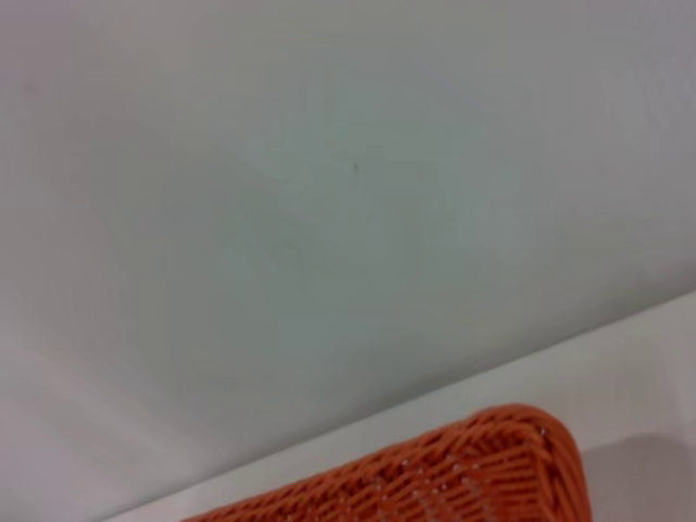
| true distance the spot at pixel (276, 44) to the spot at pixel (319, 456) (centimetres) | 31 |
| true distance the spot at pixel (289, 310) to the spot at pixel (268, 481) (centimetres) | 17 |
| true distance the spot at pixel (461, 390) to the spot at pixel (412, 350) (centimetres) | 4 |
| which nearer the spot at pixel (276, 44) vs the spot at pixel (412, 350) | spot at pixel (276, 44) |
